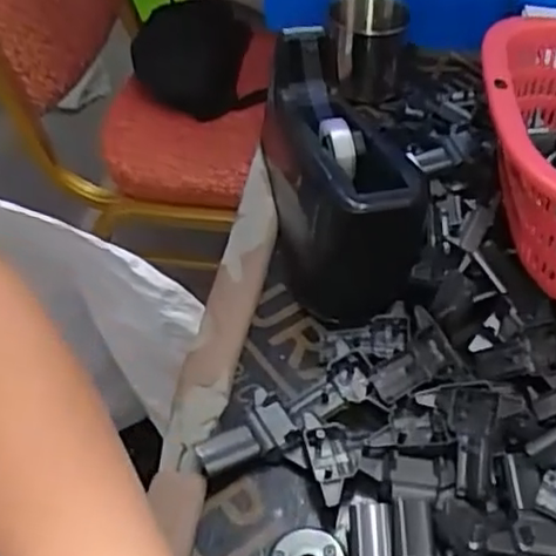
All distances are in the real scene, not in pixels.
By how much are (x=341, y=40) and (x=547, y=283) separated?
12.31 inches

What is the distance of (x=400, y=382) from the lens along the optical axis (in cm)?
43.3

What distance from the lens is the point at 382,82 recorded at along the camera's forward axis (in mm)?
649

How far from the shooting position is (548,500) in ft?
1.22

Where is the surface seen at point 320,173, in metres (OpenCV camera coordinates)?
(0.028, -0.066, 0.467)

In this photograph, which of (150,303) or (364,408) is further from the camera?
(150,303)

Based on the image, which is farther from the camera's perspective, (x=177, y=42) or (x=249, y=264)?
(x=177, y=42)

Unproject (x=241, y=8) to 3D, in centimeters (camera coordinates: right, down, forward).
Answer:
(-6.1, -46.1, 127.7)

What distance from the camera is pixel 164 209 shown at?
1.06 metres

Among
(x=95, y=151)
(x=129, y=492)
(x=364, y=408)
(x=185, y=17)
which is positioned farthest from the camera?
(x=95, y=151)

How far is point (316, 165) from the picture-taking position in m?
0.47

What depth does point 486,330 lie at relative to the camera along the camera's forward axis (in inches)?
18.13

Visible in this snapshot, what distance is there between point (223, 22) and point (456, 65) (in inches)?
26.99

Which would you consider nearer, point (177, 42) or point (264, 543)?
point (264, 543)

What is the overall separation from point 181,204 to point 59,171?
0.604ft

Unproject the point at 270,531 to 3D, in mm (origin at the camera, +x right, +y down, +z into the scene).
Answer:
(-4, 136, 398)

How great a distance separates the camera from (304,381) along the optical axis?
465mm

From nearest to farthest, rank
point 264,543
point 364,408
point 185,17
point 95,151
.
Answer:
point 264,543 < point 364,408 < point 185,17 < point 95,151

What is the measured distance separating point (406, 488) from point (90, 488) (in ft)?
0.57

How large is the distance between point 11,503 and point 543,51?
437 mm

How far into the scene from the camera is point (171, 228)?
3.531 ft

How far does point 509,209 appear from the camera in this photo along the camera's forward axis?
1.375 feet

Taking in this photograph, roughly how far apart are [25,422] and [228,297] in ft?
0.65
